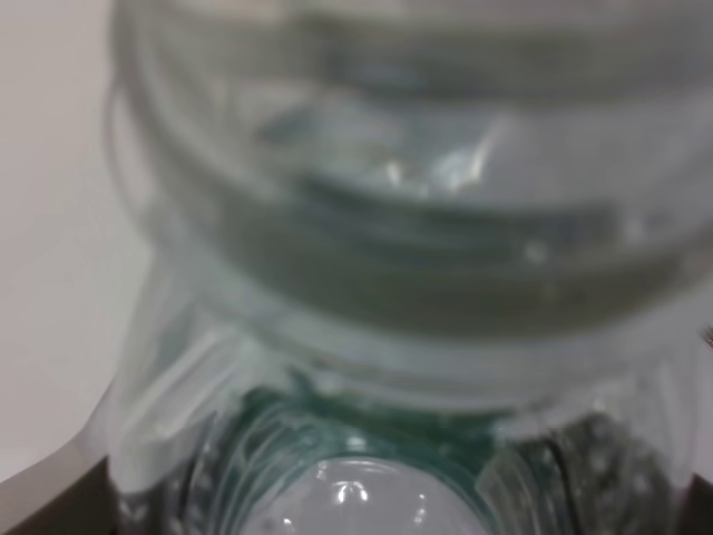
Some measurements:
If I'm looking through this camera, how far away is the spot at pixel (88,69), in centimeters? Looks like 19.2 cm.
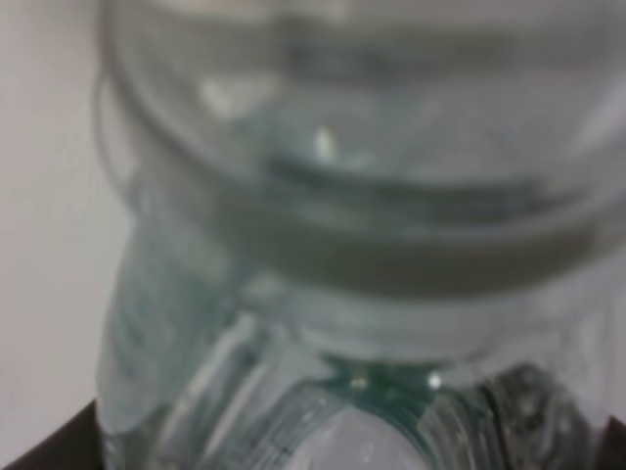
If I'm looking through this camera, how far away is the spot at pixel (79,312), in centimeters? Looks like 26.4 cm.
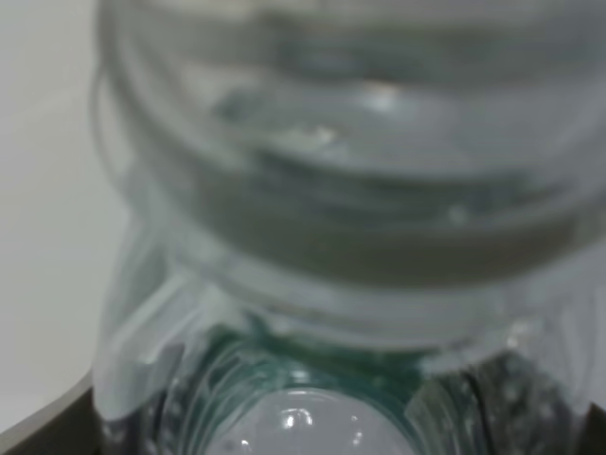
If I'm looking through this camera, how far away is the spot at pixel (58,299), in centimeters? Looks like 30.4 cm.
